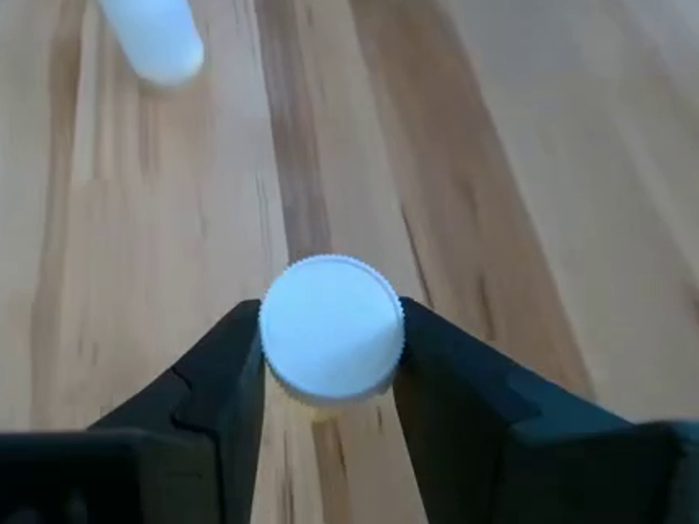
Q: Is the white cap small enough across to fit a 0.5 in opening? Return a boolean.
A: False
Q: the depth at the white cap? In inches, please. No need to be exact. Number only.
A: 4
